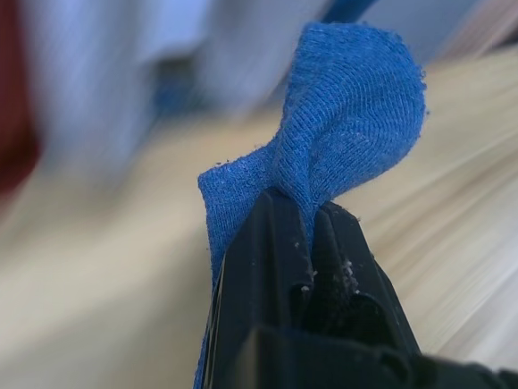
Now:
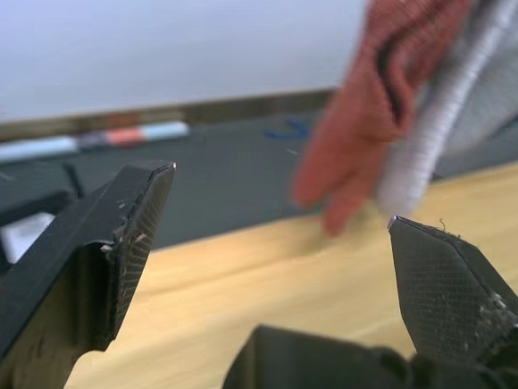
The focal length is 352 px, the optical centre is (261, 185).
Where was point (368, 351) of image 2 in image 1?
on the gripper
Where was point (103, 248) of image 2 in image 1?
on the gripper
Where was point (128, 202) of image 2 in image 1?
on the gripper
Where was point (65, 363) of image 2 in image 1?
on the gripper
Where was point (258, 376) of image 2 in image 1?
on the gripper
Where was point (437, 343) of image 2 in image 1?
on the gripper
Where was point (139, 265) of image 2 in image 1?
on the gripper
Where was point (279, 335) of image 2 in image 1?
on the gripper
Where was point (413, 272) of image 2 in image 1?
on the gripper
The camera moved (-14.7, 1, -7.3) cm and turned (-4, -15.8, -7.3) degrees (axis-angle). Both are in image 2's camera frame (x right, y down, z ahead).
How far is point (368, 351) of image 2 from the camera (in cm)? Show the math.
Same point in image 1: it moves with the camera, so can't triangulate
Depth by eye ≈ 5.3 cm
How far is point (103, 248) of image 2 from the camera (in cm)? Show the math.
Same point in image 1: it moves with the camera, so can't triangulate
Depth by eye ≈ 6.1 cm
